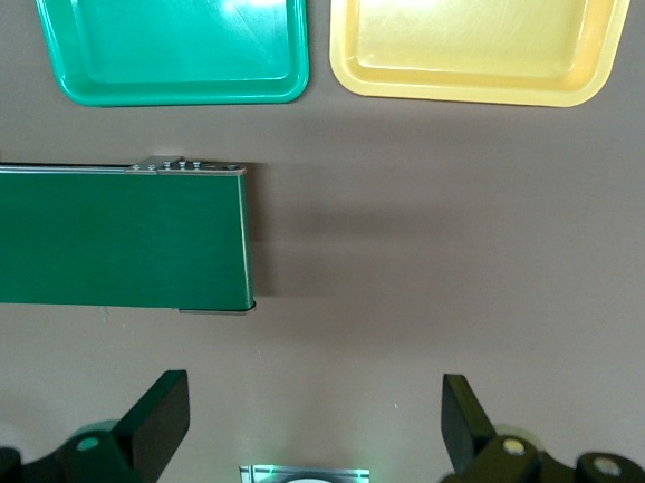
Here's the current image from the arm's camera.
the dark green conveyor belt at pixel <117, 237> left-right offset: Left 22.0 cm
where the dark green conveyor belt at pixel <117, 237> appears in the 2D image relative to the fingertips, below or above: Above
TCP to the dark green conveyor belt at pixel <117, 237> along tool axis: 27.8 cm
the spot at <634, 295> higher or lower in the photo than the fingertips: Higher
